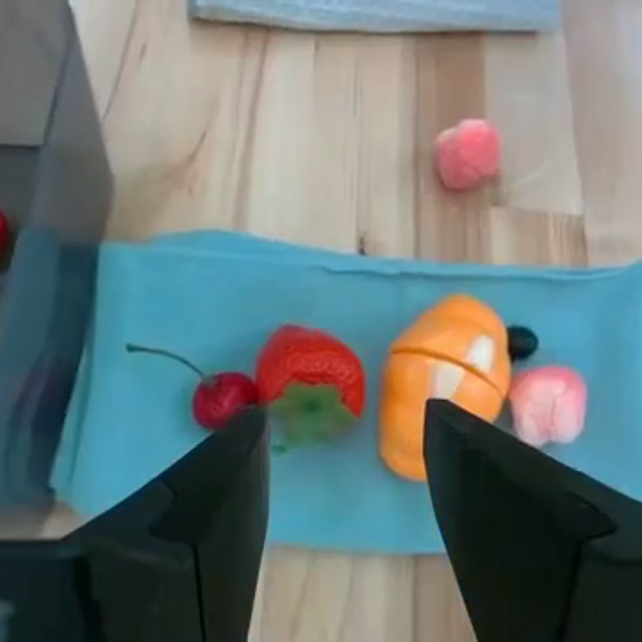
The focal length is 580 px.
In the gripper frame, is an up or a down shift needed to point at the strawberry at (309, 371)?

Down.

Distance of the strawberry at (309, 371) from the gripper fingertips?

Roughly 8.3 cm.

